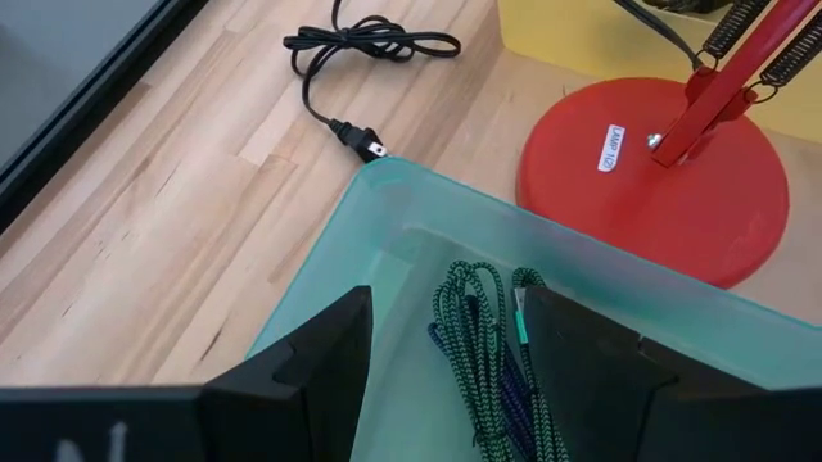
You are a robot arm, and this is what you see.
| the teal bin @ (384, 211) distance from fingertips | 15 cm. |
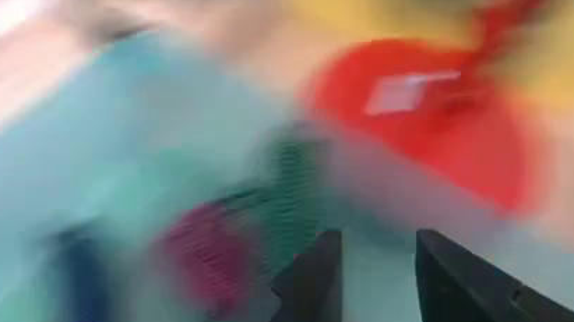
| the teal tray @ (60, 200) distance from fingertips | 18 cm. |
